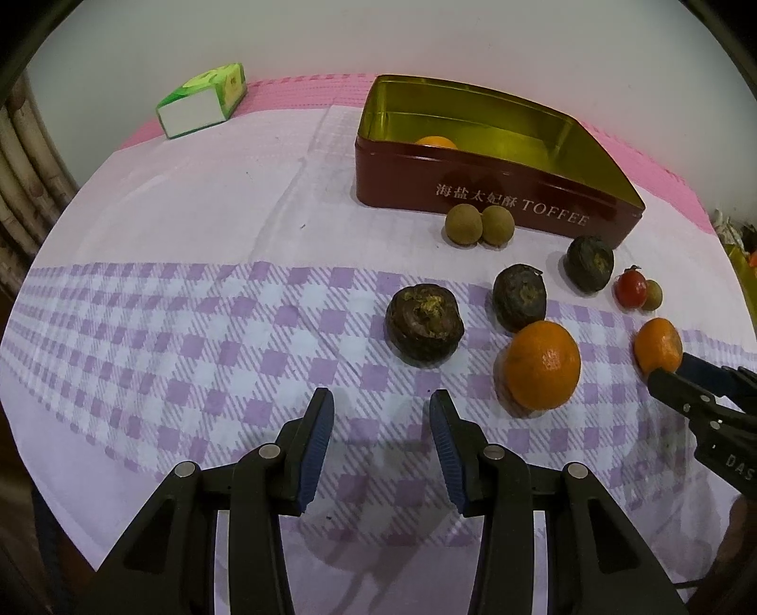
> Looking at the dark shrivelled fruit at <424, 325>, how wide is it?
About 1.3 inches.
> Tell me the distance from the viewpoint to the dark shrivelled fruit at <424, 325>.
About 5.0 inches.
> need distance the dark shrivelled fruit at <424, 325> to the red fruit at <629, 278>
About 6.5 inches.
